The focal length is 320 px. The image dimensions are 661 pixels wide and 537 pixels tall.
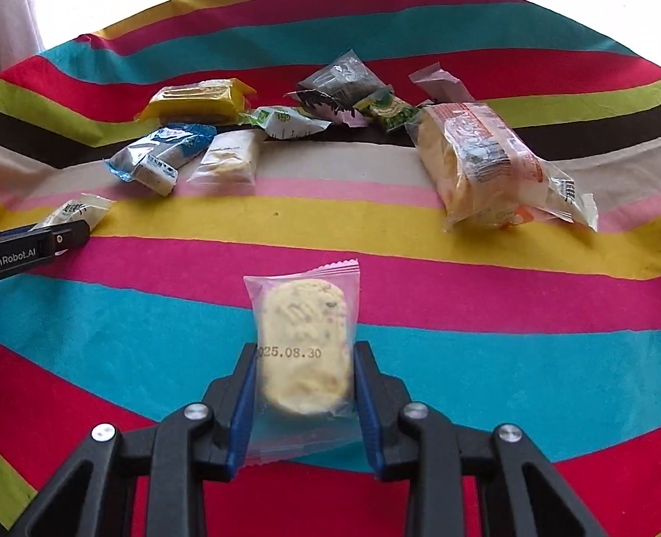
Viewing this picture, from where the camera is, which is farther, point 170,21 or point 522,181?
point 170,21

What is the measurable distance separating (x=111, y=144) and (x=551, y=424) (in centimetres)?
48.1

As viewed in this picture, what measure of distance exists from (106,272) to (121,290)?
2.5 centimetres

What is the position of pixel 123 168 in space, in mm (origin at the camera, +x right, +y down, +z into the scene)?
(-179, -89, 226)

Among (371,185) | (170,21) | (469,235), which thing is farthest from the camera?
(170,21)

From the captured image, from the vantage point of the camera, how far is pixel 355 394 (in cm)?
10.0

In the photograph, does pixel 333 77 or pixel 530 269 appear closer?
pixel 530 269

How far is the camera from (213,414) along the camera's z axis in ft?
0.238

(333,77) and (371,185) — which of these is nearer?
(371,185)

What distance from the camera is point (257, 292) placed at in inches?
5.05

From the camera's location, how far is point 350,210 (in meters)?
0.196

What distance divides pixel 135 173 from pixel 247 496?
0.216 metres

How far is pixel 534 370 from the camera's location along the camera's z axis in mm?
122

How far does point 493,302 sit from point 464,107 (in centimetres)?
14.2

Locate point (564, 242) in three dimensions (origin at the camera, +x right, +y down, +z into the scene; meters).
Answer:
(0.163, -0.018, 0.177)

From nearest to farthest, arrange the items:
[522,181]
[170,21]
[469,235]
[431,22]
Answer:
[522,181], [469,235], [431,22], [170,21]

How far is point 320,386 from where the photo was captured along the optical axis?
100 millimetres

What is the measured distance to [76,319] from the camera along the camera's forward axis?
0.143m

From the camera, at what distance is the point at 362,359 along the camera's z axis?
104mm

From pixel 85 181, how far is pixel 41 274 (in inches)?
5.42

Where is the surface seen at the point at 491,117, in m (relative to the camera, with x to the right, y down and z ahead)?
(0.112, -0.103, 0.181)

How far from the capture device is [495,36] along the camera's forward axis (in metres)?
0.249
